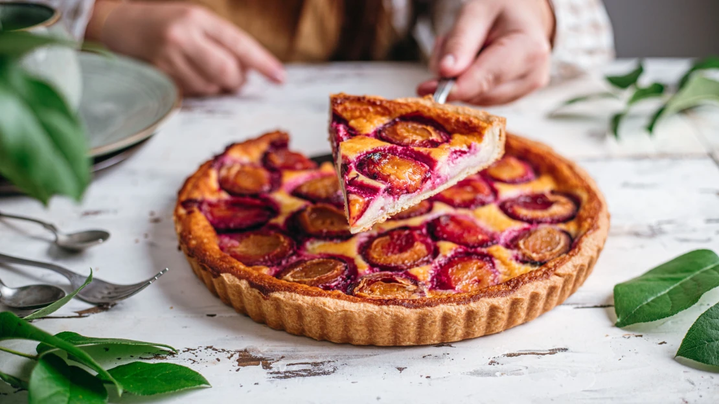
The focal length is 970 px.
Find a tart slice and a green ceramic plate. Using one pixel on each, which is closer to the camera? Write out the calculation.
Tart slice: pixel (405, 151), depth ≈ 54.8 cm
Green ceramic plate: pixel (123, 101), depth ≈ 69.6 cm
Depths: 54.8 < 69.6
Closer to the camera: tart slice
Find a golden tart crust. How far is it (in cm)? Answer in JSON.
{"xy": [397, 312], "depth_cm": 48.9}
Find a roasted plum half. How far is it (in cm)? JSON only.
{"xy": [541, 208], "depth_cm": 58.8}
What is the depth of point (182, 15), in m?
0.754
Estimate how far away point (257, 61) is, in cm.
76.6
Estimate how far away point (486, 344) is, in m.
0.506
